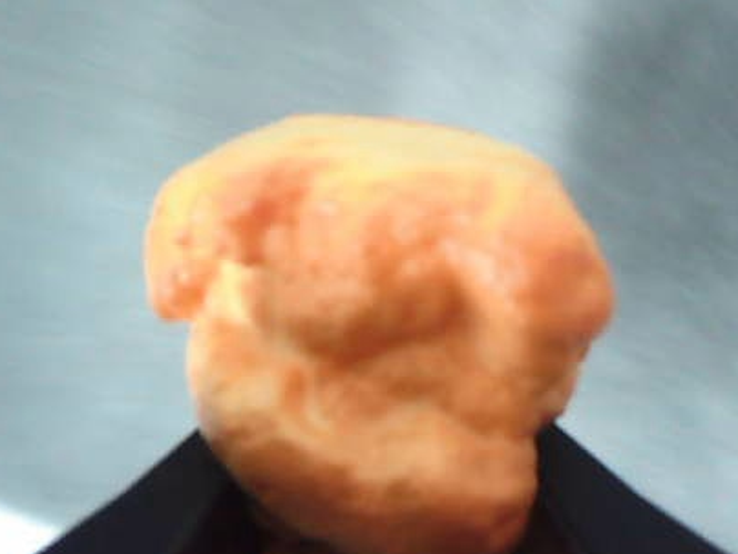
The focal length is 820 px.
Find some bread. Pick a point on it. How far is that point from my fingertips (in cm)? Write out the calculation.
Where the fingertips would meet: at (379, 396), depth: about 12.3 cm
Bread: at (391, 287), depth: about 7.8 cm
Forward = object depth - fingertip depth = 7.8 - 12.3 = -4.5 cm
Right of the fingertips: about 0.1 cm
Down from the fingertips: about -2.1 cm
Distance = sqrt(forward^2 + right^2 + down^2) = sqrt((-4.5)^2 + 0.1^2 + (-2.1)^2) = 5.0 cm
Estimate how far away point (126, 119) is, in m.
0.262
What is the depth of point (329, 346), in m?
0.078
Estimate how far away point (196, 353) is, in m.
0.084
